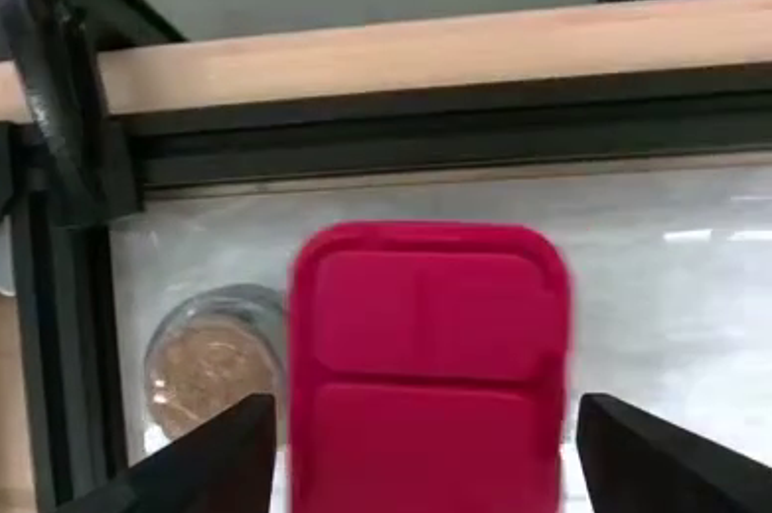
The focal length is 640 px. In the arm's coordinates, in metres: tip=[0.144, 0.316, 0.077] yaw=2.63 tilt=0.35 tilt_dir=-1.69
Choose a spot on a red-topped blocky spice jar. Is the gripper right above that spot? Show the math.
Red-topped blocky spice jar: pixel (429, 411)
Where the gripper would land: (429, 419)
Error right in the picture ≈ 0.000 m
Error up in the picture ≈ 0.001 m
Picture right, in the arm's axes = (cos(yaw), sin(yaw)) = (cos(2.63), sin(2.63)) = (-0.872, 0.490)
Picture up, in the arm's axes = (-sin(yaw), cos(yaw)) = (-0.490, -0.872)
Move = error right × picture right + error up × picture up = 0.000 × (-0.872, 0.490) + 0.001 × (-0.490, -0.872) = (0.000, -0.001) m
New position = tip + move = (0.144, 0.316) + (0.000, -0.001) = (0.144, 0.315) m
Length of the move = √(0.000² + (-0.001)²) = 0.001 m
Lined up (within 0.02 m)? 0.001 < 0.02, so yes
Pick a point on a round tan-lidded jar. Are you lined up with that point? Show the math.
Round tan-lidded jar: pixel (214, 360)
Where the gripper would land: (429, 419)
Error right in the picture ≈ -0.047 m
Error up in the picture ≈ 0.007 m
Picture right, in the arm's axes = (cos(yaw), sin(yaw)) = (cos(2.63), sin(2.63)) = (-0.872, 0.490)
Picture up, in the arm's axes = (-sin(yaw), cos(yaw)) = (-0.490, -0.872)
Move = error right × picture right + error up × picture up = -0.047 × (-0.872, 0.490) + 0.007 × (-0.490, -0.872) = (0.038, -0.029) m
New position = tip + move = (0.144, 0.316) + (0.038, -0.029) = (0.182, 0.287) m
Length of the move = √(0.038² + (-0.029)²) = 0.048 m
Lined up (within 0.02 m)? 0.048 ≥ 0.02, so no
